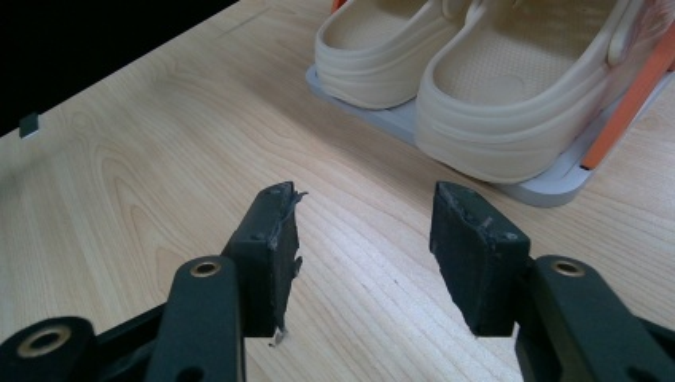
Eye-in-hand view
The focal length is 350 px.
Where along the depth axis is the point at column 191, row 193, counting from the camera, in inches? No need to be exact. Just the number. 11
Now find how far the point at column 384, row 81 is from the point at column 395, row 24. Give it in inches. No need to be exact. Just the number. 3
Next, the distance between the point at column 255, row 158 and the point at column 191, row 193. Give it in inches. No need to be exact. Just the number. 2
